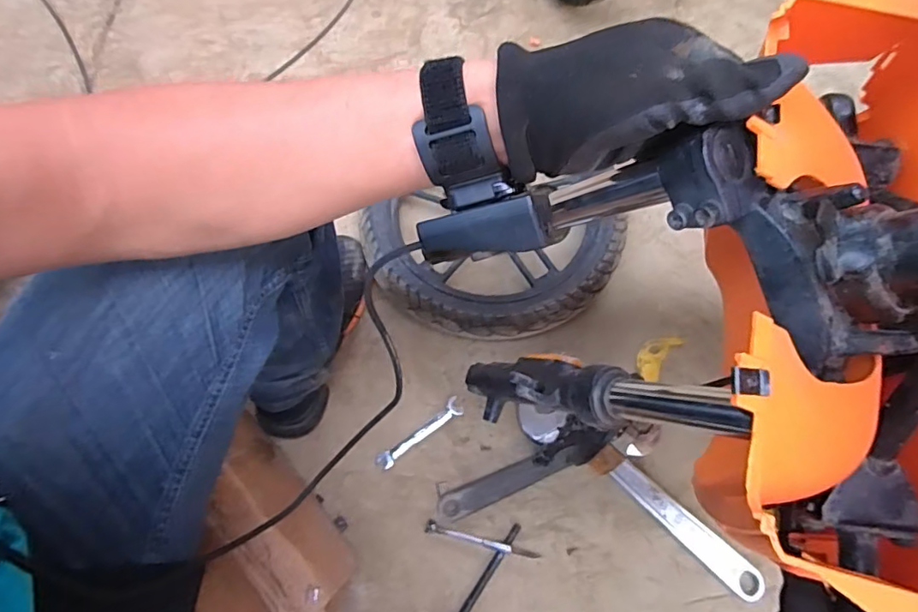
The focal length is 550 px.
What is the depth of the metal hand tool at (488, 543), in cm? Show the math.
Edge pixels: (426, 532), (530, 548)
Actual size across the line of sight ≈ 12.6 cm
Size in the image = √((530 − 426)² + (548 − 532)²) = 105 px
Depth = focal length × actual size / size in the image = 550 × 12.6 / 105 = 66.0 cm
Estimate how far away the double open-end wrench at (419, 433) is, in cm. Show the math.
Edge pixels: (380, 468), (458, 404)
Actual size across the line of sight ≈ 13.4 cm
Size in the image = √((458 − 380)² + (468 − 404)²) = 101 px
Depth = focal length × actual size / size in the image = 550 × 13.4 / 101 = 73.0 cm
